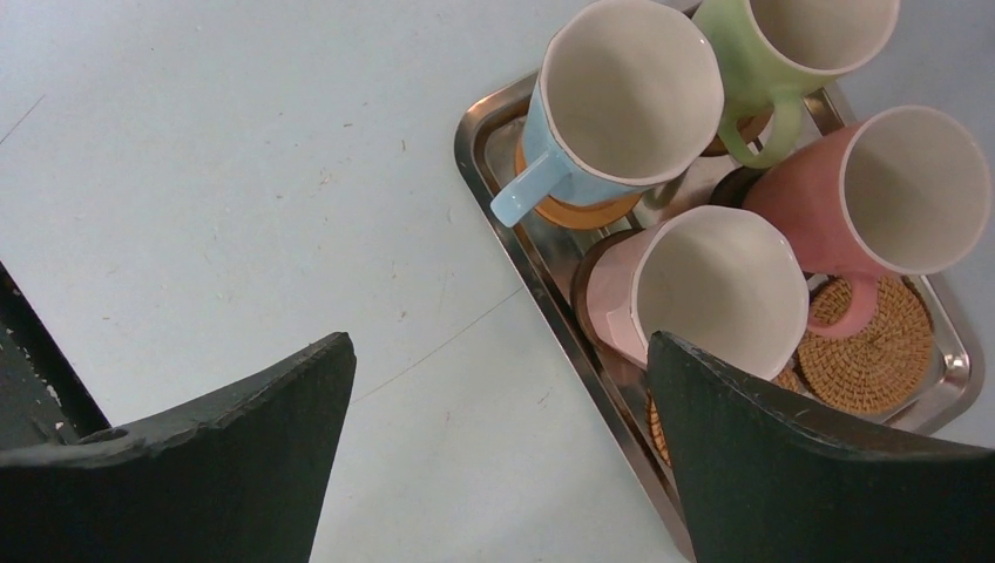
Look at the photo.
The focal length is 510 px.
The answer for where the pink cup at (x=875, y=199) is vertically in the image relative to the woven coaster at (x=865, y=368) is up.
the way the woven coaster at (x=865, y=368) has to move sideways to be horizontally centred in the shot: left.
Direction to move the gripper sideways, toward the pink cup: right.
